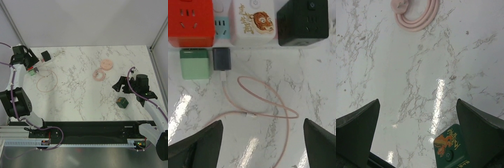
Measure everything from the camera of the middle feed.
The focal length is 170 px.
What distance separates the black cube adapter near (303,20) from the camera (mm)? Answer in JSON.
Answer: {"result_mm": 244}
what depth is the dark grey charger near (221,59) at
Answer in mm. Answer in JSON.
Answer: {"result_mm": 275}
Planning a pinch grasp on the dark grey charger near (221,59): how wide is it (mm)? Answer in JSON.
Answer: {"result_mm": 27}
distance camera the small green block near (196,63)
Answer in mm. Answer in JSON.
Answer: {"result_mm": 263}
